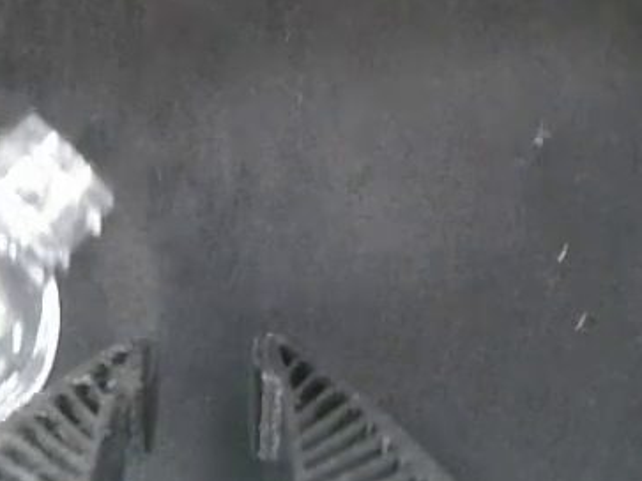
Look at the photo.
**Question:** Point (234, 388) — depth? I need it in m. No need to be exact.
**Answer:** approximately 0.15 metres

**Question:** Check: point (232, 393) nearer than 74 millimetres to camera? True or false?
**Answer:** false

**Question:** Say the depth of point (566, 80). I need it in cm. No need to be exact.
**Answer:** approximately 17 centimetres

